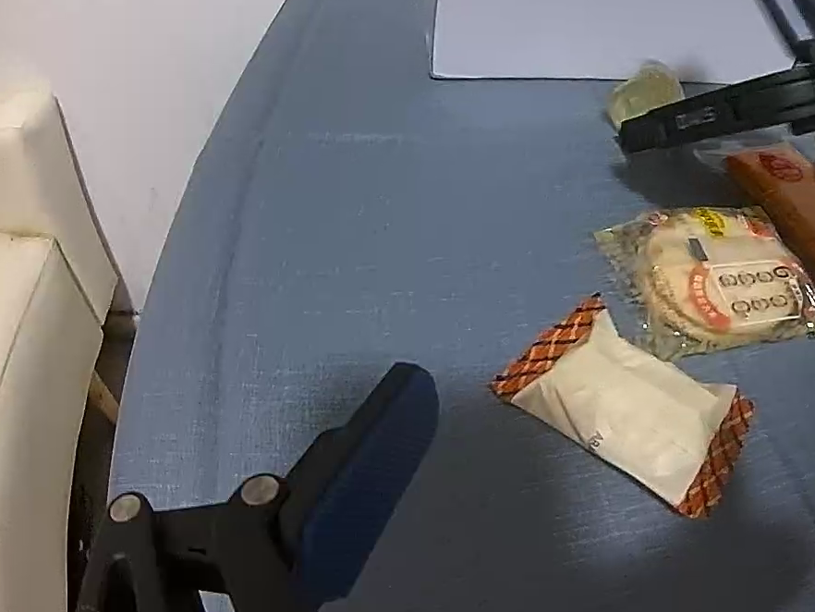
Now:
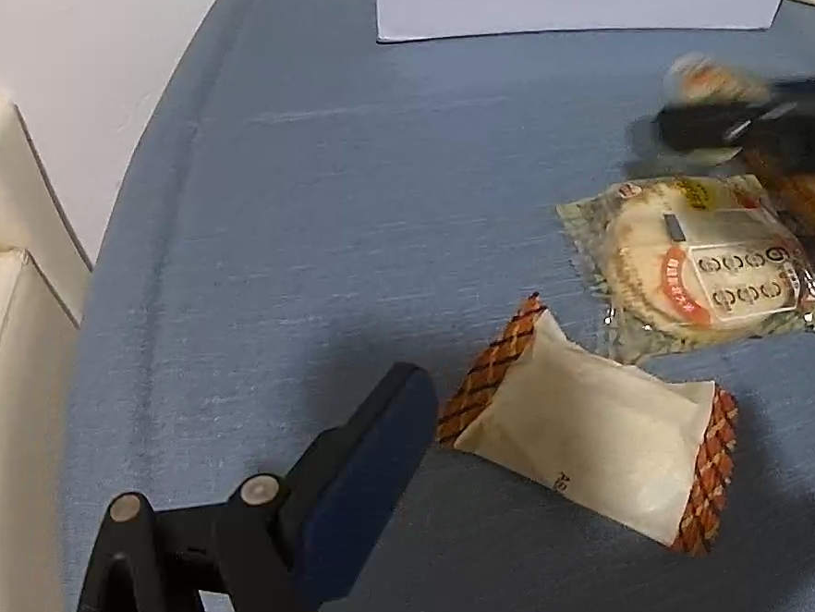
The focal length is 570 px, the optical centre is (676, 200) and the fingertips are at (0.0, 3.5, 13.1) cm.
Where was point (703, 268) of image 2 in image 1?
[723, 283]
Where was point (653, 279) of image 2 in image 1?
[682, 291]
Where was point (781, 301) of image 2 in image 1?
[787, 311]
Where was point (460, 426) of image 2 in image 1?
[519, 385]
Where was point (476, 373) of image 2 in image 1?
[539, 347]
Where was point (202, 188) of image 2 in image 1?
[270, 194]
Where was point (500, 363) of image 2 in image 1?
[560, 343]
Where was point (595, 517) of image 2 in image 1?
[618, 475]
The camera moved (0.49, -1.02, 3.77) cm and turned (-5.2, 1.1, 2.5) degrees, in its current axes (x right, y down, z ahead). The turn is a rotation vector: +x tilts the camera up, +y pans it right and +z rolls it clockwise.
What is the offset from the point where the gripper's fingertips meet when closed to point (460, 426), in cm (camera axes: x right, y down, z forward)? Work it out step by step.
Match in image 1: (519, 385)
Lens distortion: too large to triangulate
Depth by eye ≈ 14.3 cm
Right of the camera ≈ -6.1 cm
Down from the camera ≈ 6.3 cm
From the fingertips = (right, down, depth) − fingertips = (-6.1, 6.3, 14.3) − (0.0, 3.5, 13.1) = (-6.1, 2.8, 1.2) cm
Between the fingers? no
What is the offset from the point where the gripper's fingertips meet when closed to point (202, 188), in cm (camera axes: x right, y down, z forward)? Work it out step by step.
Match in image 1: (270, 194)
Lens distortion: too large to triangulate
Depth by eye ≈ 18.0 cm
Right of the camera ≈ -20.2 cm
Down from the camera ≈ -0.5 cm
From the fingertips = (right, down, depth) − fingertips = (-20.2, -0.5, 18.0) − (0.0, 3.5, 13.1) = (-20.2, -4.0, 4.9) cm
Between the fingers? no
